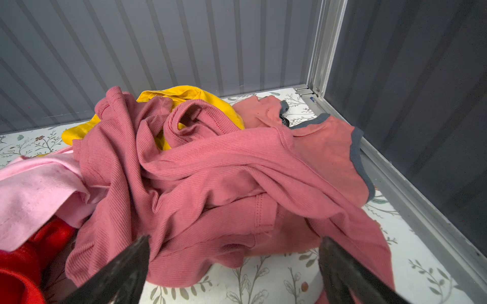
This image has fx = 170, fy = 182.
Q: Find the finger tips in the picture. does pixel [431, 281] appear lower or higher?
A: In the picture, pixel [431, 281] appears lower than the finger tips.
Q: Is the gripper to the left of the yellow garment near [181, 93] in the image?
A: No.
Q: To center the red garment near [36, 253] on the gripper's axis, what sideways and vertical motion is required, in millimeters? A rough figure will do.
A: The in-plane displacement from the gripper axis to the red garment near [36, 253] amounts to 192 mm left and 74 mm down.
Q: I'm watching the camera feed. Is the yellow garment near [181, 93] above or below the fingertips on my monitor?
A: The yellow garment near [181, 93] appears above the fingertips in the picture.
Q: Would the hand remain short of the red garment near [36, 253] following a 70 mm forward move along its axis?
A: No.
